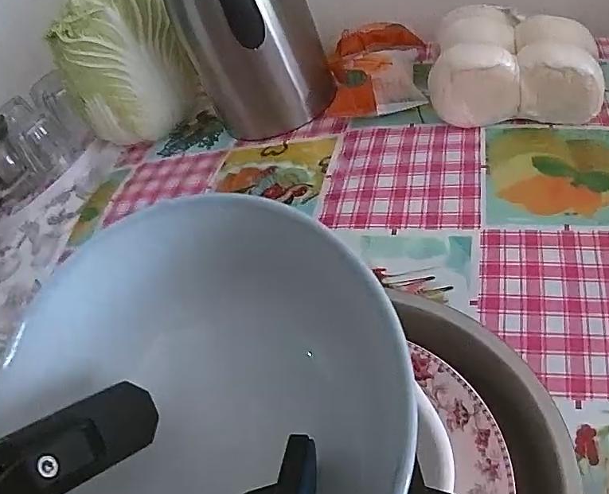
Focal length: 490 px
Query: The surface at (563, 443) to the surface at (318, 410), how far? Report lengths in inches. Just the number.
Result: 4.5
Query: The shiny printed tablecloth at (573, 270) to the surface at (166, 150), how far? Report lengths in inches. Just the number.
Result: 17.2
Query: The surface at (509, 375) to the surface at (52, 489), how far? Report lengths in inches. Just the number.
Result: 7.2
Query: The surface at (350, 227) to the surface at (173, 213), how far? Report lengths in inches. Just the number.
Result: 9.5
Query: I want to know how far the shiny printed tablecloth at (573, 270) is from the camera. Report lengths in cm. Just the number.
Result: 27.9
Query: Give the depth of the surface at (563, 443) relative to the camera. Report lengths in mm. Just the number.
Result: 166
